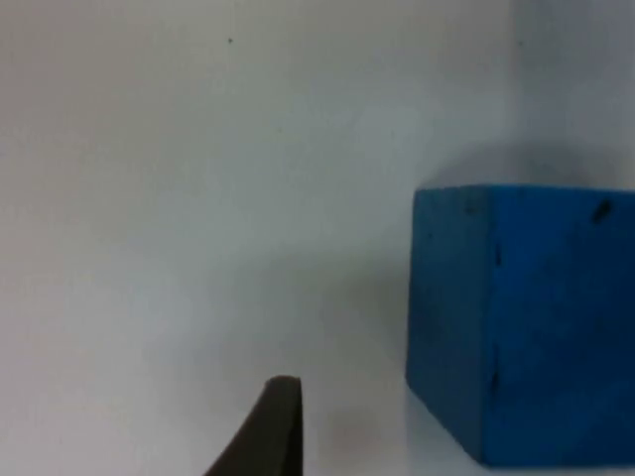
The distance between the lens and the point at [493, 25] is 150 millimeters.
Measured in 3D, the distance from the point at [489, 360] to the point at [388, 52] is 82 millimeters.
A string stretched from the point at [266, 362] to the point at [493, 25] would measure 100 millimeters.
